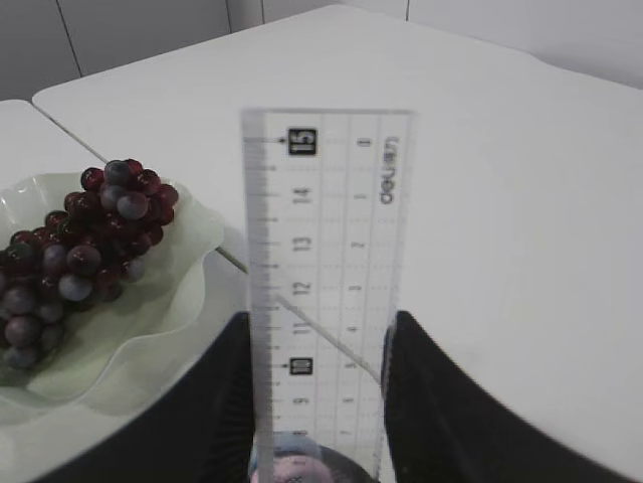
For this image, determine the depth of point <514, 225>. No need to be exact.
17 inches
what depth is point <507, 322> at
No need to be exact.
14 inches
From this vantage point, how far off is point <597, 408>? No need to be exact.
12 inches
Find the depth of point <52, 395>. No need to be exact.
12 inches
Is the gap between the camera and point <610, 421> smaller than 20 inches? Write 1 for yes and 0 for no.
1
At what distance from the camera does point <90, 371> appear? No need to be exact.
12 inches
